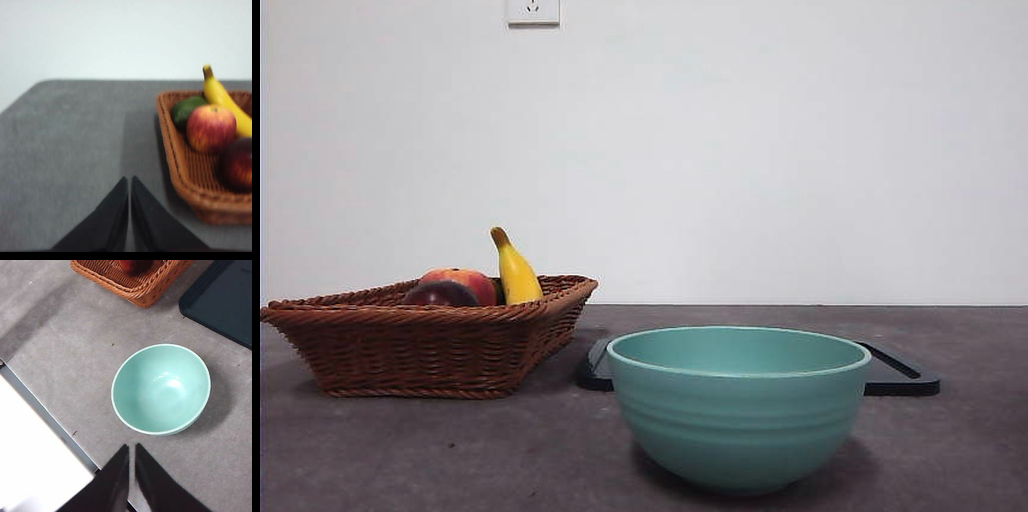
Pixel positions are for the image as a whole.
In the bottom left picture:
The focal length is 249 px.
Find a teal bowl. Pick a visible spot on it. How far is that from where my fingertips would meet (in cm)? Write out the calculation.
Where the fingertips would meet: pixel (132, 452), depth ≈ 12.3 cm
Teal bowl: pixel (160, 388), depth ≈ 35.0 cm
Forward = object depth - fingertip depth = 35.0 - 12.3 = 22.7 cm
Right of the fingertips ≈ 4.1 cm
Down from the fingertips ≈ -3.5 cm
Straight-line distance = √(forward² + right² + down²) = √(22.7² + 4.1² + (-3.5)²) = 23.3 cm
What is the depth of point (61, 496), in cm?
33.7
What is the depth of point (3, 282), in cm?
59.9
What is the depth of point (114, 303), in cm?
45.7
